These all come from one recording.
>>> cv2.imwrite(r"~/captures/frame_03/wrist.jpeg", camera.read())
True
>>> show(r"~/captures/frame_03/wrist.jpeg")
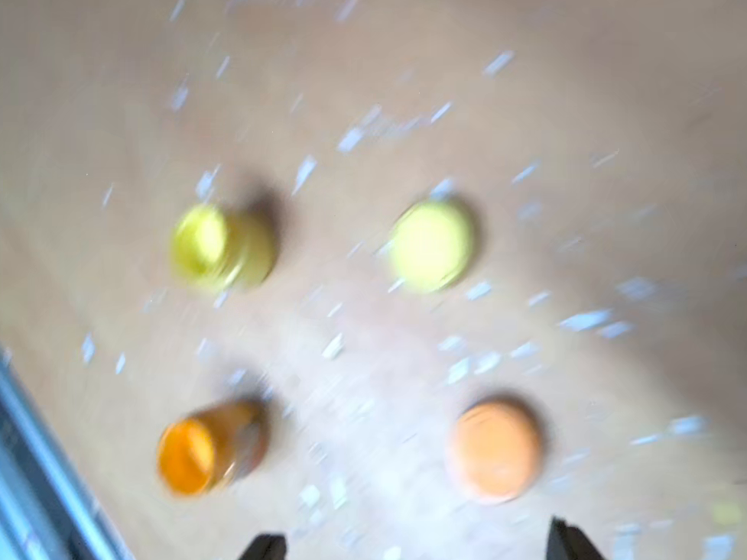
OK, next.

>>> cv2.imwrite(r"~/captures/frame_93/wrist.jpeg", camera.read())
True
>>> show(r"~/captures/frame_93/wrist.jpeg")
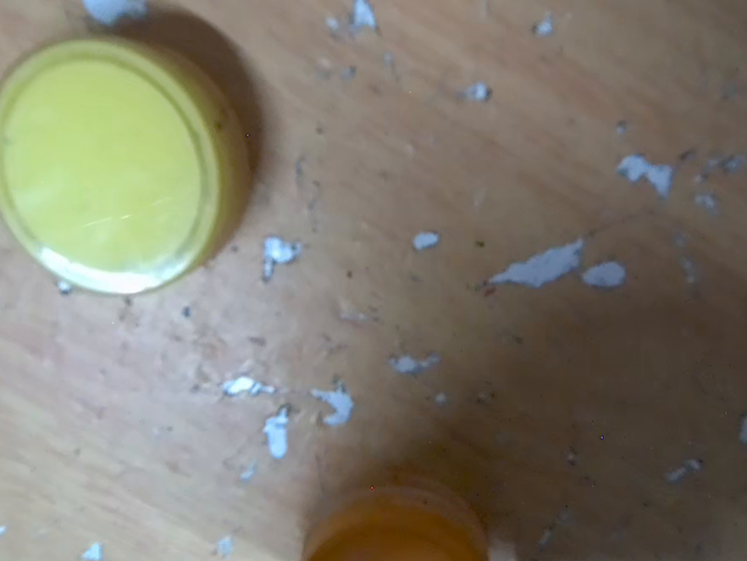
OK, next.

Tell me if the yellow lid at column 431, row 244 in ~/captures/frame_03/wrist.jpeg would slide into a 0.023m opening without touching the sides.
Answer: no
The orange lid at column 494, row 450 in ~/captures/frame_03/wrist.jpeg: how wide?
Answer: about 0.039m
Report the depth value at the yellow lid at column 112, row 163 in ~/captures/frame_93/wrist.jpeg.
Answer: about 0.078m
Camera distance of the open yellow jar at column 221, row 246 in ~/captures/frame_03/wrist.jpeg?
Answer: about 0.217m
